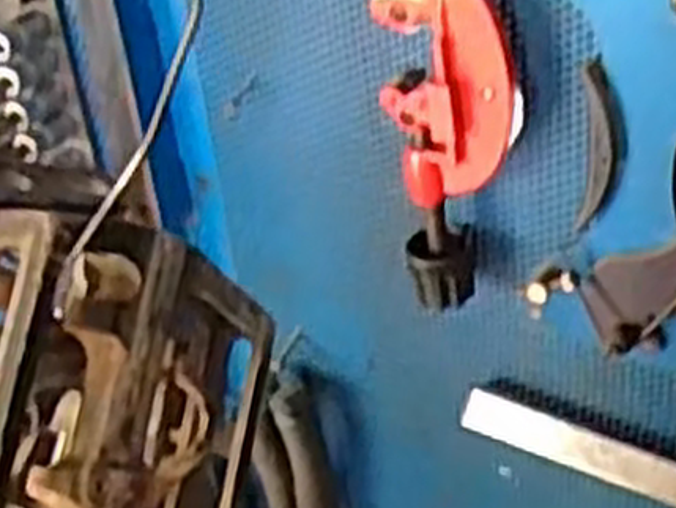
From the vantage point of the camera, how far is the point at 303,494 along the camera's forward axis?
26.76 inches

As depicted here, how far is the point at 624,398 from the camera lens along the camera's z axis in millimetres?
541

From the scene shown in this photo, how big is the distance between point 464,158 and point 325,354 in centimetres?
19.6

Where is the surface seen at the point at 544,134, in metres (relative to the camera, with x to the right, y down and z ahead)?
(0.083, -0.048, 0.501)

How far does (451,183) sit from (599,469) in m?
0.145

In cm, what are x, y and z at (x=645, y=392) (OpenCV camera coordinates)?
(13.1, 5.9, 52.8)

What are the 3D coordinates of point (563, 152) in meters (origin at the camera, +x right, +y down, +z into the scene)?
(0.091, -0.041, 0.499)

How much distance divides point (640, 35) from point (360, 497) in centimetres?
35.8

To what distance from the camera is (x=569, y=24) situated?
0.458 meters

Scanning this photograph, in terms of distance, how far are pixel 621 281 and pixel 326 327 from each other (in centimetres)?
19.7

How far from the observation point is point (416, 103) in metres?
0.486

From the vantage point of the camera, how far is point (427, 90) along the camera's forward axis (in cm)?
48.1

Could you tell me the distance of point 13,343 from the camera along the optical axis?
0.928 ft

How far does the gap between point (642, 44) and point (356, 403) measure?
0.960ft

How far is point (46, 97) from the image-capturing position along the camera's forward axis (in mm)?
645

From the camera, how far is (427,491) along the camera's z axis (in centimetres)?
67.4

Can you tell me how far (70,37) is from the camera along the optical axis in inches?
24.56
